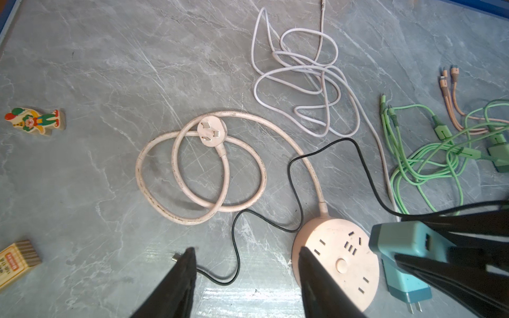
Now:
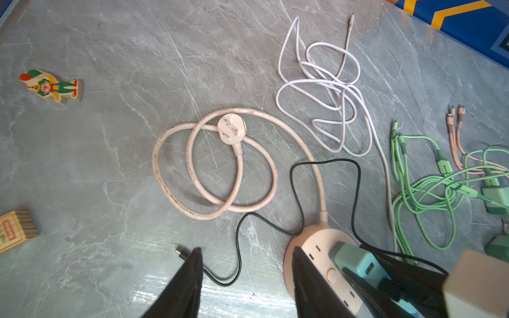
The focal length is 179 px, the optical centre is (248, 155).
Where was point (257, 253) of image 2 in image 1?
[254, 249]
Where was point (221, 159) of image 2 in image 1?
[207, 162]
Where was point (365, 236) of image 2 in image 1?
[365, 217]
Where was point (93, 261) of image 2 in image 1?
[95, 280]
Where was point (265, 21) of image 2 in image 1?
[234, 18]
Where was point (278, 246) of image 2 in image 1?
[275, 240]
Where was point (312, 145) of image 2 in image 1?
[298, 133]
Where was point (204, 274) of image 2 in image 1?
[203, 276]
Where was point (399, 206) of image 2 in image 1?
[398, 180]
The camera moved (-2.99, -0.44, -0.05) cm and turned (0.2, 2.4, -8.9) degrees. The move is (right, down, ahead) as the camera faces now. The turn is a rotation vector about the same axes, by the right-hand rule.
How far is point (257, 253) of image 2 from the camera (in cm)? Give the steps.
Match in image 1: (254, 249)
Lens distortion: small, but non-square pixels can throw off triangulation
Depth ≈ 22.7 cm
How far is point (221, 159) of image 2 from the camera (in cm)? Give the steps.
Match in image 1: (207, 162)
Lens distortion: small
With the camera's turn undone = (207, 162) rotated by (-0.2, -2.4, 8.9) degrees = (198, 156)
Shift in x = 198 - 221 = -23 px
Pixels from centre = 198 - 248 = -50 px
Depth = (focal length × move right - pixels from centre × move ahead) / shift = (179 × (-2.99) - (-50) × (-0.05)) / (-23) = (-535.21 - 2.5) / (-23) = -537.71 / (-23) = 23.4 cm
